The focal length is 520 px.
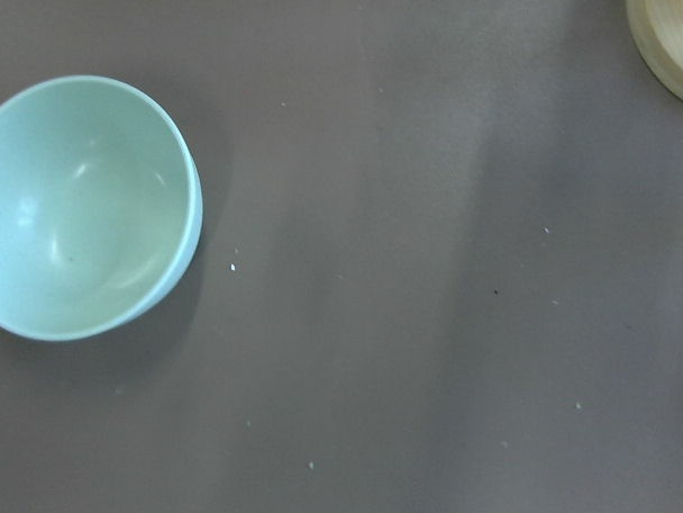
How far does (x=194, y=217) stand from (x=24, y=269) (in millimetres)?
113

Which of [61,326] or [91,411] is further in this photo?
[91,411]

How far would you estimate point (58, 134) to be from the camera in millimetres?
315

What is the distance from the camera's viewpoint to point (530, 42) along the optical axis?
31.6 cm

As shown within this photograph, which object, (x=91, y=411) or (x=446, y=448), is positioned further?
(x=91, y=411)

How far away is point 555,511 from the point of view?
0.28 m

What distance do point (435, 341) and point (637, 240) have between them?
0.13m

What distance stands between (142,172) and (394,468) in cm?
23.3

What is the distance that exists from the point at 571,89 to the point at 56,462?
38.2cm

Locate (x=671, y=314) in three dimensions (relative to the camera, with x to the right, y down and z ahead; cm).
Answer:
(18.4, 3.2, 28.7)

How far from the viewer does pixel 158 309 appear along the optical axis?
317 millimetres

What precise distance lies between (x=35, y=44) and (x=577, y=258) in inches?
14.77

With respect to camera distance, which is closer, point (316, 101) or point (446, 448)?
point (446, 448)

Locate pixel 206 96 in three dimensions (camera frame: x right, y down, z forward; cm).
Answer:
(-8.7, -10.3, 33.2)

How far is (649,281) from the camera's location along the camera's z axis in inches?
11.45

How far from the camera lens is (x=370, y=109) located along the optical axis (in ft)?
1.05

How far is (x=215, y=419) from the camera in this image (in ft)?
1.00

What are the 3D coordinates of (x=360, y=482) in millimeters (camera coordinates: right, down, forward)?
(10, 127, 292)

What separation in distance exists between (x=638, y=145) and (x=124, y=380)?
33.5 cm

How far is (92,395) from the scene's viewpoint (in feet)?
1.03

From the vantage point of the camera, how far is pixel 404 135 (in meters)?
0.32
